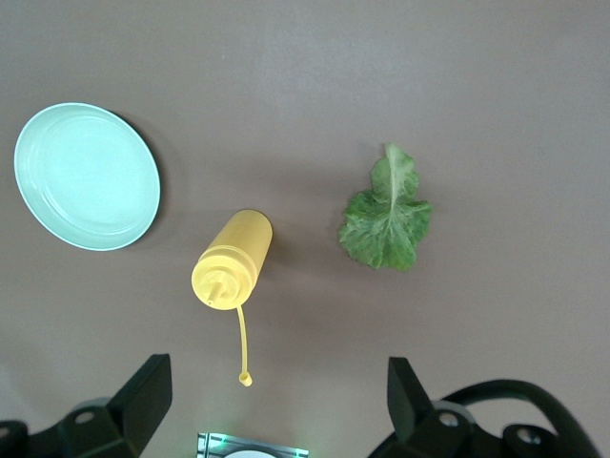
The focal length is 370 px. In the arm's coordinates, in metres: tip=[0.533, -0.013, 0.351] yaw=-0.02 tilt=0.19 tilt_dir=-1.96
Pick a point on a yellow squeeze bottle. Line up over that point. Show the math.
Yellow squeeze bottle: at (227, 269)
Spot straight below the gripper: (314, 199)
Error right in the image: about -0.078 m
Error up in the image: about -0.035 m
Image right, in the arm's axes = (cos(yaw), sin(yaw)) = (cos(-0.02), sin(-0.02)) = (1.000, -0.020)
Image up, in the arm's axes = (-sin(yaw), cos(yaw)) = (0.020, 1.000)
Move = error right * image right + error up * image up = -0.078 * (1.000, -0.020) + (-0.035) * (0.020, 1.000) = (-0.079, -0.033) m
Goal = tip + move = (0.533, -0.013) + (-0.079, -0.033) = (0.454, -0.046) m
Length of the move = sqrt((-0.079)^2 + (-0.033)^2) = 0.086 m
Lined up before moving (within 0.02 m)? 0.086 >= 0.02, so no
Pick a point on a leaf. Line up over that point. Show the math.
Leaf: at (384, 228)
Spot straight below the gripper: (314, 199)
Error right in the image: about 0.095 m
Error up in the image: about -0.035 m
Image right, in the arm's axes = (cos(yaw), sin(yaw)) = (cos(-0.02), sin(-0.02)) = (1.000, -0.020)
Image up, in the arm's axes = (-sin(yaw), cos(yaw)) = (0.020, 1.000)
Move = error right * image right + error up * image up = 0.095 * (1.000, -0.020) + (-0.035) * (0.020, 1.000) = (0.094, -0.037) m
Goal = tip + move = (0.533, -0.013) + (0.094, -0.037) = (0.627, -0.050) m
Length of the move = sqrt(0.094^2 + (-0.037)^2) = 0.101 m
Lined up before moving (within 0.02 m)? 0.101 >= 0.02, so no
